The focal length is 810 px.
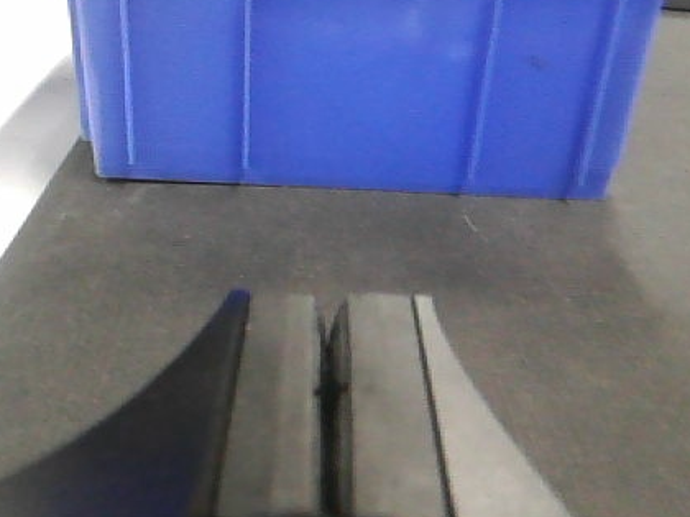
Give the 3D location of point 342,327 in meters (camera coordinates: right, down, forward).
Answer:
(0.000, 0.009, 0.112)

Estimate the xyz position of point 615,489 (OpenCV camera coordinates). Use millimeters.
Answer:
(94, 80, 300)

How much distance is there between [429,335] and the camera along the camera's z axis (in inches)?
4.32

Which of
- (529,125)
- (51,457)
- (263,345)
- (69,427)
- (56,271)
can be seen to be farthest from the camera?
(529,125)

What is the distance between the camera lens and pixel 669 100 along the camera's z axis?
72.1 centimetres

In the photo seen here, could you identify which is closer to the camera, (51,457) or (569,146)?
(51,457)

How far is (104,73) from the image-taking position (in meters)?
0.442

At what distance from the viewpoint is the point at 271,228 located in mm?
444

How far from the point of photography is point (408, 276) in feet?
1.361

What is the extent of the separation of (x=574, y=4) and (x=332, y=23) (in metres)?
0.133

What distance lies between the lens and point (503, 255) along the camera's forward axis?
444mm

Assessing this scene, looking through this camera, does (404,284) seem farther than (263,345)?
Yes

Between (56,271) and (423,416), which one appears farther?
(56,271)

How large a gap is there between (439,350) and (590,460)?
0.228 metres

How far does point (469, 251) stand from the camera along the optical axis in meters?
0.444

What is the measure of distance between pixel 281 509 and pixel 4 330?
1.013 ft

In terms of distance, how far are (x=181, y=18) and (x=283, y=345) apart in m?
0.359

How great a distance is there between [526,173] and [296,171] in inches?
5.51

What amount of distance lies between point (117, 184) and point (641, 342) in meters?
0.297

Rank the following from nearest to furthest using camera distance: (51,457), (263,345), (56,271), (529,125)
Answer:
(51,457)
(263,345)
(56,271)
(529,125)

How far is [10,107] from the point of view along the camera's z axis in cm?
62.2

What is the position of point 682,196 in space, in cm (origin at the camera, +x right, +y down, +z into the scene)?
(21.8, -4.1, 53.9)

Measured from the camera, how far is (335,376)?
0.101 m
